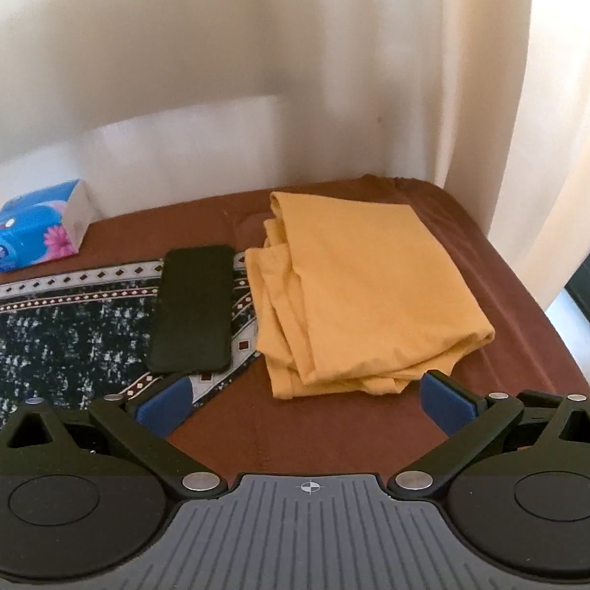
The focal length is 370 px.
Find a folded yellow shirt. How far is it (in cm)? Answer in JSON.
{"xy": [361, 295], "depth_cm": 29.5}
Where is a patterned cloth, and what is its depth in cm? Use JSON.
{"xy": [26, 338], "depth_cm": 27.7}
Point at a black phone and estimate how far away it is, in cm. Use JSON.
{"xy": [194, 309], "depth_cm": 30.8}
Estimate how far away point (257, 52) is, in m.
0.327
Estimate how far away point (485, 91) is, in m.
0.360
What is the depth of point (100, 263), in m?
0.353
